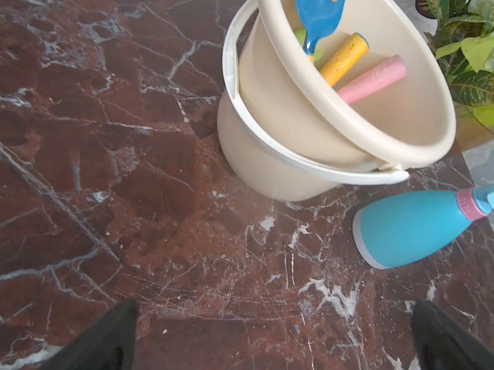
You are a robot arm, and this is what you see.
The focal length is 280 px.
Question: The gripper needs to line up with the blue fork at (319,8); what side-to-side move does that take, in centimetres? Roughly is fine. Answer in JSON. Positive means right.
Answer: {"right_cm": 5}

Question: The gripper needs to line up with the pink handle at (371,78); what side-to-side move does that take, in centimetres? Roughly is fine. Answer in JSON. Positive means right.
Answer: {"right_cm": 11}

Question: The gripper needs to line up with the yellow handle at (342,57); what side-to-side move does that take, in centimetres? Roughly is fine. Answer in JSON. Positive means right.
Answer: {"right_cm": 8}

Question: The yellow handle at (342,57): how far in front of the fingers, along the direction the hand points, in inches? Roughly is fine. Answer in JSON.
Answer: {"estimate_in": 11}

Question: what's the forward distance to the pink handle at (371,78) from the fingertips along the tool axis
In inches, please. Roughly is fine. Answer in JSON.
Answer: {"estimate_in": 10}

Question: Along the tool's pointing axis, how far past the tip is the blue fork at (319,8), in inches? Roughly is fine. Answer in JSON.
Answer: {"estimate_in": 10}

